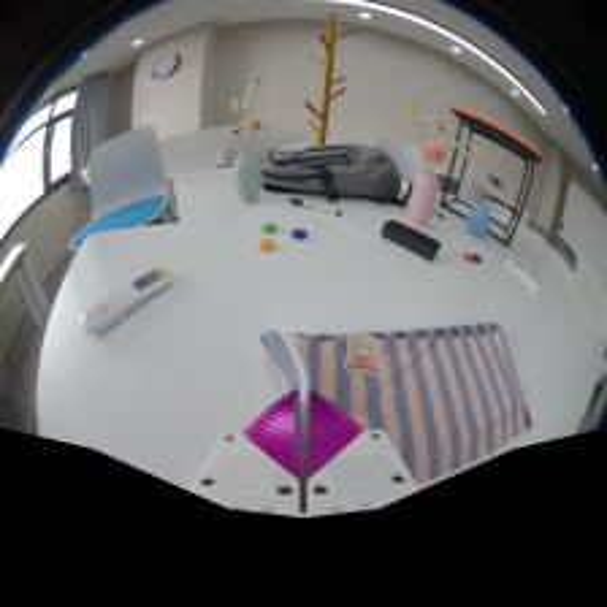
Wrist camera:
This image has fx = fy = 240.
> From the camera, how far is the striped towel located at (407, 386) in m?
0.219
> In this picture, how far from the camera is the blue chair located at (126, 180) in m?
0.712
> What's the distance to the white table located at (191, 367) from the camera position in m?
0.227
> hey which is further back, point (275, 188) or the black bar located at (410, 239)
point (275, 188)
